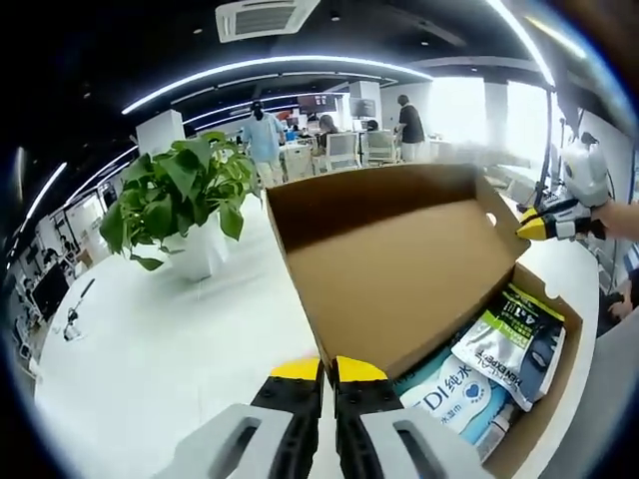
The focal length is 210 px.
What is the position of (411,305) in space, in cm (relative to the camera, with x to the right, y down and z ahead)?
(7.6, 4.2, 18.2)

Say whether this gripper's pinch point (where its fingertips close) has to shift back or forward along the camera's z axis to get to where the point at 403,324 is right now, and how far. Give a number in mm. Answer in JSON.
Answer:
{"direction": "forward", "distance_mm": 47}

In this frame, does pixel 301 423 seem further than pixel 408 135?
No

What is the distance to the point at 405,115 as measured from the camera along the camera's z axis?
2493mm

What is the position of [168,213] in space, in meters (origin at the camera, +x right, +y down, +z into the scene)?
(-0.250, -0.074, 0.249)

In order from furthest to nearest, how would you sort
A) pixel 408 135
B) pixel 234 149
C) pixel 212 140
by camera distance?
1. pixel 408 135
2. pixel 234 149
3. pixel 212 140

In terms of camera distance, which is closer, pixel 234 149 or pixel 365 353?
pixel 365 353

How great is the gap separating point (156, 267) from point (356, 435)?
525 mm

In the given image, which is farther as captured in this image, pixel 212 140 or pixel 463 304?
pixel 212 140

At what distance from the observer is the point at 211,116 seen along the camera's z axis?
4359mm

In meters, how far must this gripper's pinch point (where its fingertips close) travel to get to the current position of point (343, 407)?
0.06

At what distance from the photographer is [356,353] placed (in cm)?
15.7

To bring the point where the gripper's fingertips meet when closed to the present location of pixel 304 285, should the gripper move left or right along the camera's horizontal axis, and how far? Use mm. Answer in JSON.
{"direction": "left", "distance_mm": 20}

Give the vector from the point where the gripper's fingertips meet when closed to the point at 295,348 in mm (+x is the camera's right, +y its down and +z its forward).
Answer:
(-44, 68, 138)

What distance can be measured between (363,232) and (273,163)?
262.8 centimetres

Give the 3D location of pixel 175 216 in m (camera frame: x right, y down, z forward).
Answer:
(-0.251, -0.073, 0.270)

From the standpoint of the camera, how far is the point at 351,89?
4.42 meters

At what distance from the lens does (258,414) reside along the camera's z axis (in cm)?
5.5

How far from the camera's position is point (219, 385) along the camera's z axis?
0.21 metres

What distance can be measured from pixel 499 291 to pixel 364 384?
0.25m

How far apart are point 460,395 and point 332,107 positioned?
3.47m

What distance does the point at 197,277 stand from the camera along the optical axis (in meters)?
0.40

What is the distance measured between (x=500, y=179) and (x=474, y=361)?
305.9cm

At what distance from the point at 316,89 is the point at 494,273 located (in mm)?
6886

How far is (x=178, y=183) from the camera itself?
0.23 metres

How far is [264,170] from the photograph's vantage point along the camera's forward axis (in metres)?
2.41

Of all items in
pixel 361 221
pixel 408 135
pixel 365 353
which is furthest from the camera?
pixel 408 135
